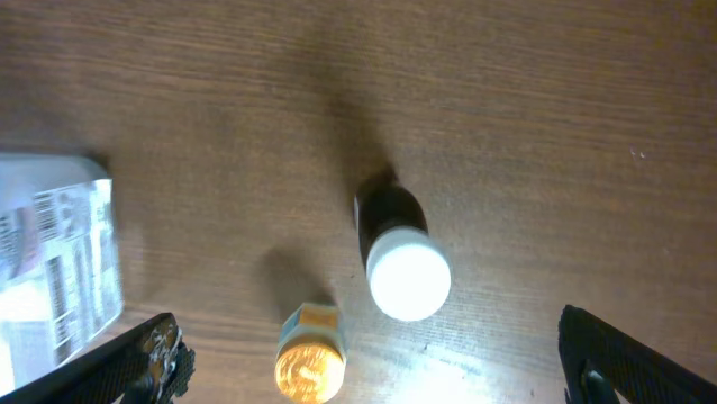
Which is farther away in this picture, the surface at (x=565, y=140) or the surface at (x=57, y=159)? the surface at (x=565, y=140)
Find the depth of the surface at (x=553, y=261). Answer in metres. 0.253 m
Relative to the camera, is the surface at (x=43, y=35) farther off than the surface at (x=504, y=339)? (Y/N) N
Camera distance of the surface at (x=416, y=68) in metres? 0.224 m
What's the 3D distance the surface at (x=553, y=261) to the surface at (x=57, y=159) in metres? 0.317 m
